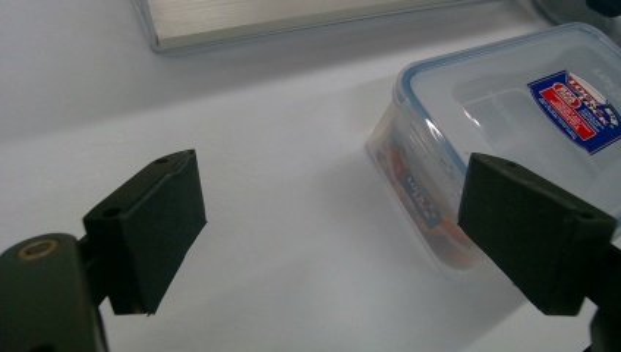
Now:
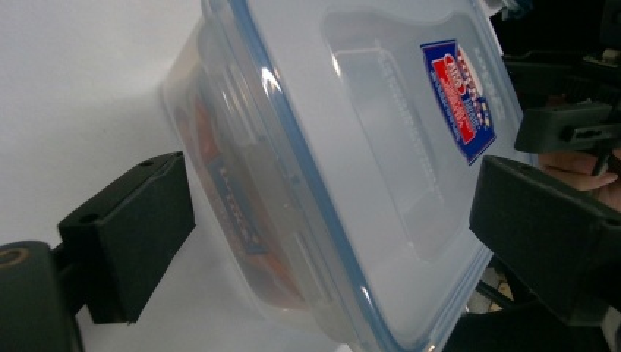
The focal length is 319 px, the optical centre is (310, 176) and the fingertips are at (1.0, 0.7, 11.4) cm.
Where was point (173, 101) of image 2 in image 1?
[375, 150]
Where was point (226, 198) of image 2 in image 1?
[413, 195]
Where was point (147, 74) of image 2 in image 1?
[357, 140]
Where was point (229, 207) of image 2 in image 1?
[415, 200]
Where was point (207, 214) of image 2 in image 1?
[399, 213]
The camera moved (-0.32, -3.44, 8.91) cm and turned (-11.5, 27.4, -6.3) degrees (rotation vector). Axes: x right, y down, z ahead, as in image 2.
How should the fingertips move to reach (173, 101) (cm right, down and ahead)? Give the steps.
Match in image 1: (375, 150)
Lens distortion: small
With the camera's turn undone = (375, 150) rotated by (11.5, -27.4, 6.3) degrees = (225, 80)
Disparity in x = 225 - 173 = 52 px
Pixels from centre = 225 - 310 = -85 px
Depth = (focal length * move right - pixels from centre * move ahead) / disparity = (319 * (-0.32) - (-85) * 8.91) / 52 = (-102.08 - (-757.35)) / 52 = 655.27 / 52 = 12.6 cm
Right of the camera = (x - centre x) * depth / focal length = (173 - 310) * 12.6 / 319 = -5.4 cm
Down from the camera = (y - centre y) * depth / focal length = (101 - 176) * 12.6 / 319 = -3.0 cm
From the fingertips = (right, down, depth) - fingertips = (-5.4, -3.0, 12.6) - (1.0, 0.7, 11.4) = (-6.4, -3.7, 1.2) cm
Would the fingertips close on that exact spot? no
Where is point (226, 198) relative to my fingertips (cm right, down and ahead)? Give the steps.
Match in image 1: (413, 195)
Lens distortion: small
With the camera's turn undone = (413, 195) rotated by (11.5, -27.4, 6.3) degrees = (257, 132)
Disparity in y = 132 - 198 = -66 px
Pixels from centre = 132 - 176 = -44 px
Depth = (focal length * move down - pixels from centre * move ahead) / disparity = (319 * (-3.44) - (-44) * 8.91) / (-66) = (-1097.36 - (-392.04)) / (-66) = -705.32 / (-66) = 10.7 cm
Right of the camera = (x - centre x) * depth / focal length = (226 - 310) * 10.7 / 319 = -2.8 cm
Down from the camera = (y - centre y) * depth / focal length = (198 - 176) * 10.7 / 319 = 0.7 cm
From the fingertips = (right, down, depth) - fingertips = (-2.8, 0.7, 10.7) - (1.0, 0.7, 11.4) = (-3.8, 0.0, -0.7) cm
Would the fingertips close on that exact spot? maybe
